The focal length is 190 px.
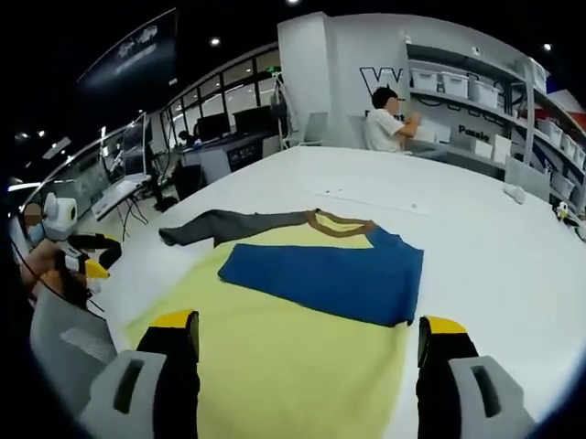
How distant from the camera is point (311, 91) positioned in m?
1.990

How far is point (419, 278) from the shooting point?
234 mm

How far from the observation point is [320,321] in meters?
0.209

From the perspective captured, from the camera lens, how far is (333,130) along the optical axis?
7.948ft

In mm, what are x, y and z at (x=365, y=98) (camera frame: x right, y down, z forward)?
(815, -1704, 1999)

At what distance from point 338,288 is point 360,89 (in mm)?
2654

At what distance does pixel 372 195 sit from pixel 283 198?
233mm

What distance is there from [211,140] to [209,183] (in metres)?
0.739

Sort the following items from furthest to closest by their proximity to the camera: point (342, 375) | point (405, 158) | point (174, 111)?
point (174, 111)
point (405, 158)
point (342, 375)

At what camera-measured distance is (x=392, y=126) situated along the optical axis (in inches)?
46.89

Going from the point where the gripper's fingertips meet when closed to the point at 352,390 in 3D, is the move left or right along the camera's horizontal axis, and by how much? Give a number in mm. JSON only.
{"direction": "right", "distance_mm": 38}

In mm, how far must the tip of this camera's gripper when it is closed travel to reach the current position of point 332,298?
114

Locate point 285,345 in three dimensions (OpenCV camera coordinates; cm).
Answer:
(-2.0, 13.0, 18.7)

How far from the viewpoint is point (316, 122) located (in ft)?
6.664

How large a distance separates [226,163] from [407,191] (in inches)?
78.61

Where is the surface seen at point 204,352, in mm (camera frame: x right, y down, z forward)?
(-119, 150, 176)

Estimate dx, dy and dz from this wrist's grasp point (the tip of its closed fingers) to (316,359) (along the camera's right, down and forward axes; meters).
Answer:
(0.003, 0.084, 0.042)

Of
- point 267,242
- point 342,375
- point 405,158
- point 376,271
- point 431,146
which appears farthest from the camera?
point 431,146

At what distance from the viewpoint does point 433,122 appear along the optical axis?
149.5 cm

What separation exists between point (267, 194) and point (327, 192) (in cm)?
16.7

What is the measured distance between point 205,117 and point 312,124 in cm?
156.2

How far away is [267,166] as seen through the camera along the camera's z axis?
78.5 cm

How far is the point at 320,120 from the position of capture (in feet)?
6.455

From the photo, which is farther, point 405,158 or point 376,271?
point 405,158

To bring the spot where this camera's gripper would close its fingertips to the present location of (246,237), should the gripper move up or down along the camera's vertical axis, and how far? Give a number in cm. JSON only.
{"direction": "up", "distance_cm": 3.9}

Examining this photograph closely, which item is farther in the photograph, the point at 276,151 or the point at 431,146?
the point at 276,151

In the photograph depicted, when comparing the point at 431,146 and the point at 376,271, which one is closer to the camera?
the point at 376,271
